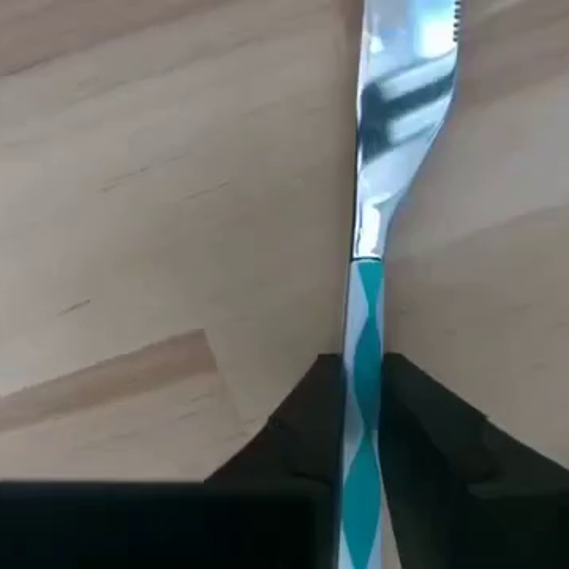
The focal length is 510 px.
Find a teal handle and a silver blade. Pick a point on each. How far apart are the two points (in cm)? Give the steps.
Teal handle: at (362, 326), depth ≈ 10.1 cm
Silver blade: at (408, 30), depth ≈ 9.7 cm
Offset in the image plane ≈ 5.7 cm
Depth offset = 10.1 - 9.7 = 0.4 cm
Distance = √(offset in the image plane² + depth offset²) = √(5.7² + 0.4²) = 5.7 cm
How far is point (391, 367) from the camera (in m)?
0.10
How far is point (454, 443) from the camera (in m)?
0.07
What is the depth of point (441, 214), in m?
0.11
